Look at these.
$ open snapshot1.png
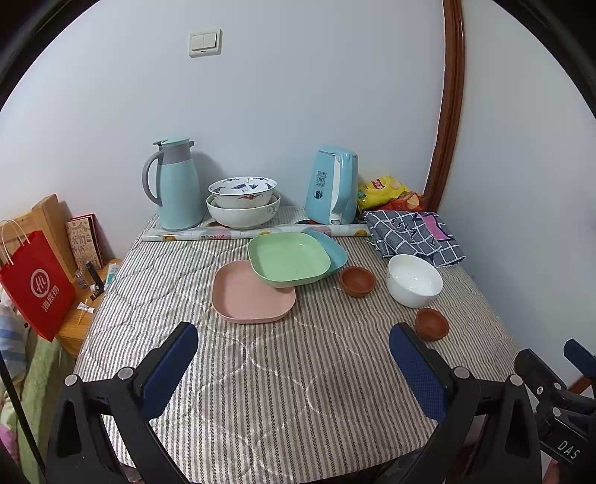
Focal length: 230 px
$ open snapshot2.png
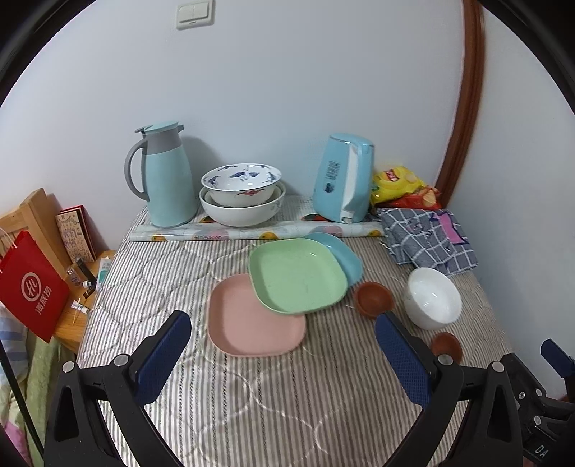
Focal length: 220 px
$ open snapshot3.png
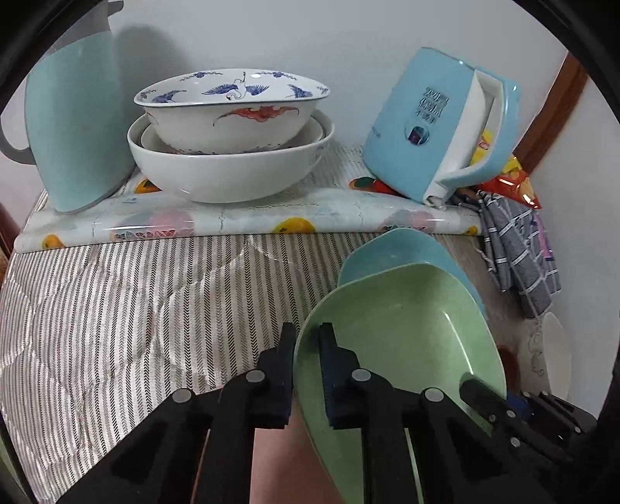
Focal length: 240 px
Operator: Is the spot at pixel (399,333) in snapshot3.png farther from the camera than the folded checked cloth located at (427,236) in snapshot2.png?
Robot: no
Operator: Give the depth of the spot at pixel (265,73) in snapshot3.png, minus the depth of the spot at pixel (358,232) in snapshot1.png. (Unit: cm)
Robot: -37.3cm
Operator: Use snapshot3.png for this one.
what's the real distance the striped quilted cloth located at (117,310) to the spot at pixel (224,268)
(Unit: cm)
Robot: 9.8cm
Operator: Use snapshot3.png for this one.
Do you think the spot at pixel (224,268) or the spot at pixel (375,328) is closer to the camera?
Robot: the spot at pixel (375,328)
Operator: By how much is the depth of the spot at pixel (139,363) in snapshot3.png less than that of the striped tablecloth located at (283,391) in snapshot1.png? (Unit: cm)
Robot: 14.8cm
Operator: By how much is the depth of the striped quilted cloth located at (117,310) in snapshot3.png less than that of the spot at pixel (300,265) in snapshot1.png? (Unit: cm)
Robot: 29.8cm
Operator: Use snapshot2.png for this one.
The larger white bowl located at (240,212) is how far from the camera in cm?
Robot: 42.0cm
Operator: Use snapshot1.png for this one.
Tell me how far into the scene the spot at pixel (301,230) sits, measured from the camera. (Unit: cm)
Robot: 56.2cm
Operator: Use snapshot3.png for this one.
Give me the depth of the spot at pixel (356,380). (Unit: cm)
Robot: 7.6cm
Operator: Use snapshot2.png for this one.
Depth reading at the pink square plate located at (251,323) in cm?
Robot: 32.8cm
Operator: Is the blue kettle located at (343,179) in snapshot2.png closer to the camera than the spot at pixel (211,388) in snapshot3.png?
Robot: no
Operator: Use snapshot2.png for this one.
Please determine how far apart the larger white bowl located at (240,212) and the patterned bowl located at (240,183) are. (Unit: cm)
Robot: 16.6cm
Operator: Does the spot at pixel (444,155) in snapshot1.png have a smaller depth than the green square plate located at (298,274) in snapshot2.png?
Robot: no
